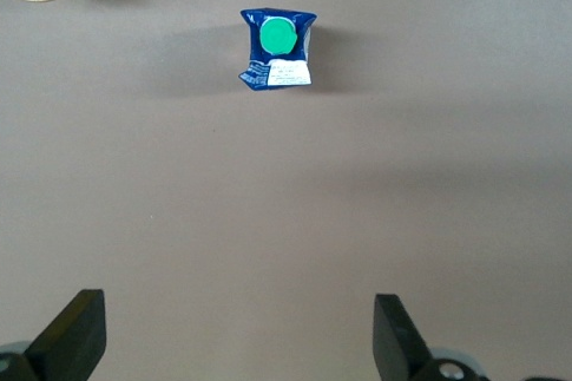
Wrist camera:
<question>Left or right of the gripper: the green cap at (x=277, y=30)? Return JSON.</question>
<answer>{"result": "right"}</answer>
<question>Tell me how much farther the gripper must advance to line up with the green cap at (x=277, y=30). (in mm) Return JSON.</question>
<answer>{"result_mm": 252}</answer>
